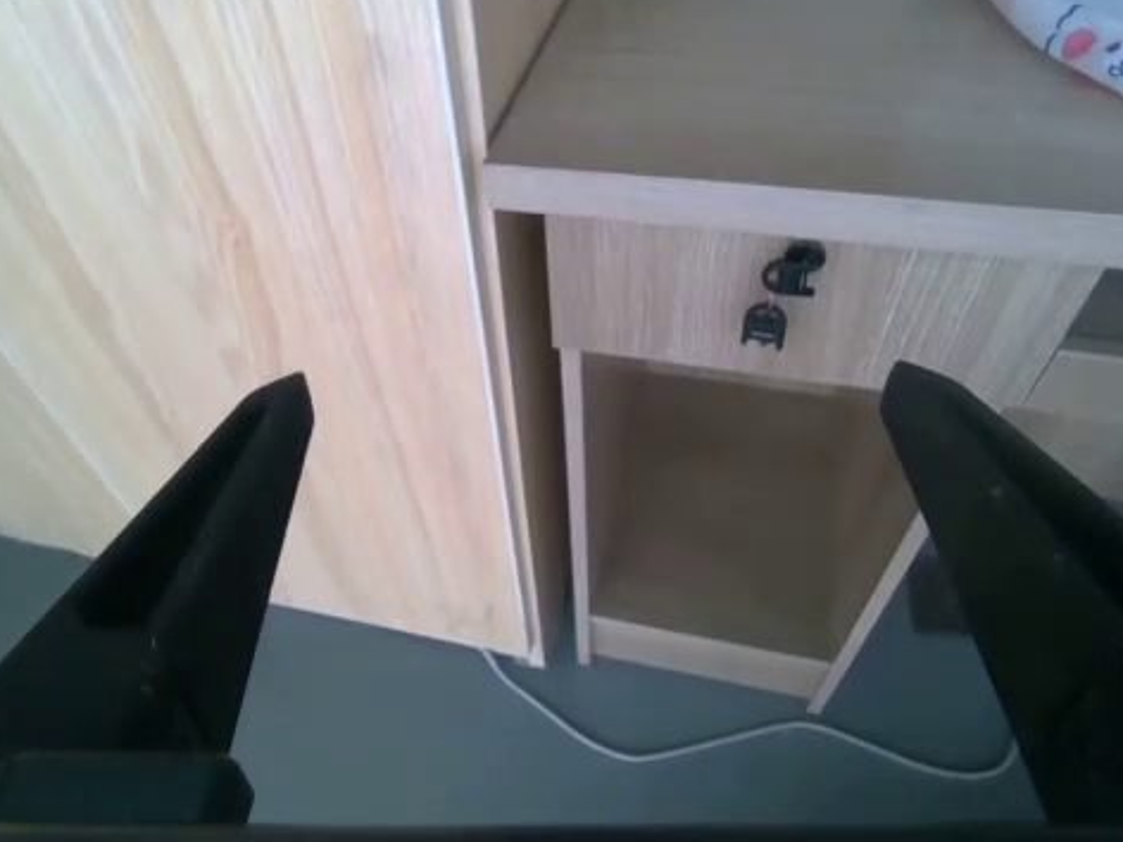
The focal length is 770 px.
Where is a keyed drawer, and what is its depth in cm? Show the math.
Position in the image: (962, 315)
Endpoints: (551, 286), (1062, 336)
Size in pixels = sqrt((1062 - 551)^2 + (336 - 286)^2) = 513 px
Actual size ≈ 28.9 cm
Distance from the camera = focal length * actual size / size in pixels = 770 * 28.9 / 513 = 43.4 cm
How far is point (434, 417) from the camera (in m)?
0.584
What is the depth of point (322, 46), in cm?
38.2
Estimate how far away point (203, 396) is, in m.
0.636
